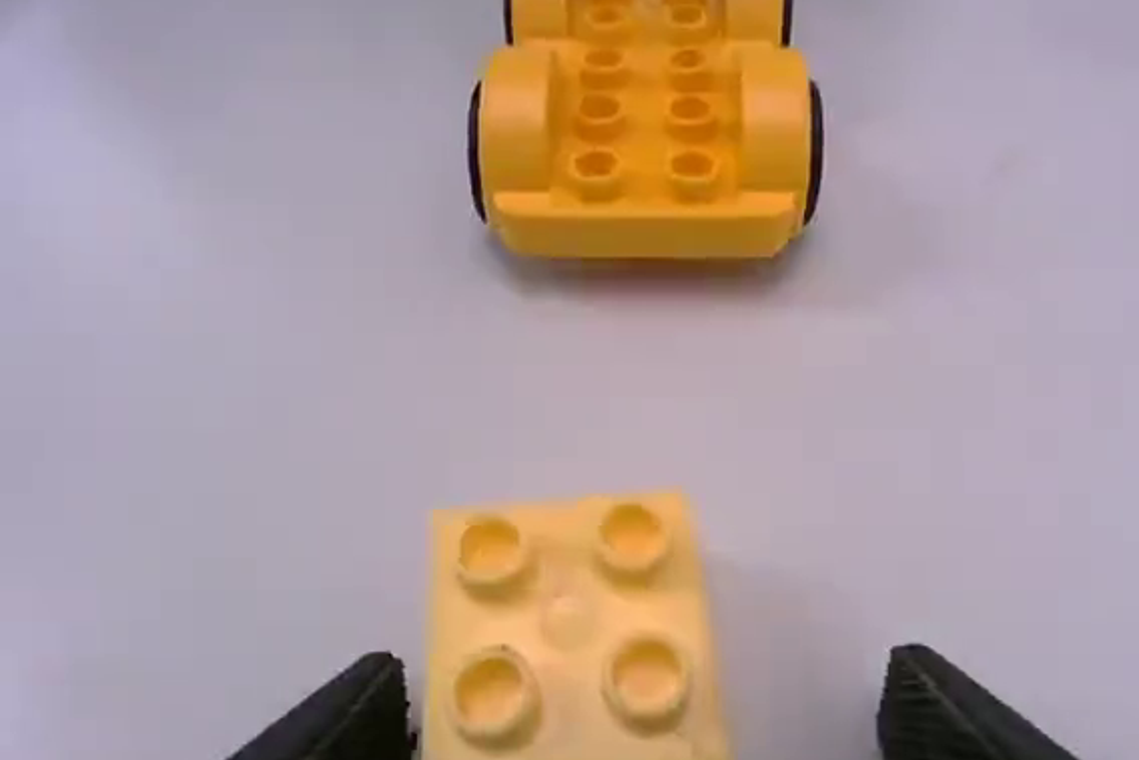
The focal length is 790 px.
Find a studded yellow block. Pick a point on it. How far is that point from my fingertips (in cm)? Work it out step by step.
Where the fingertips would meet: at (649, 694), depth ~ 9.5 cm
Studded yellow block: at (576, 748), depth ~ 8.0 cm
Forward = object depth - fingertip depth = 8.0 - 9.5 = -1.5 cm
Right of the fingertips ~ -0.8 cm
Down from the fingertips ~ 0.0 cm
Total distance = sqrt(forward**2 + right**2 + down**2) = sqrt((-1.5)**2 + (-0.8)**2 + 0.0**2) = 1.7 cm
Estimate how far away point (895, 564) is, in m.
0.115
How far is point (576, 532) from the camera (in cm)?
9.4
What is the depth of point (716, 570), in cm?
11.5
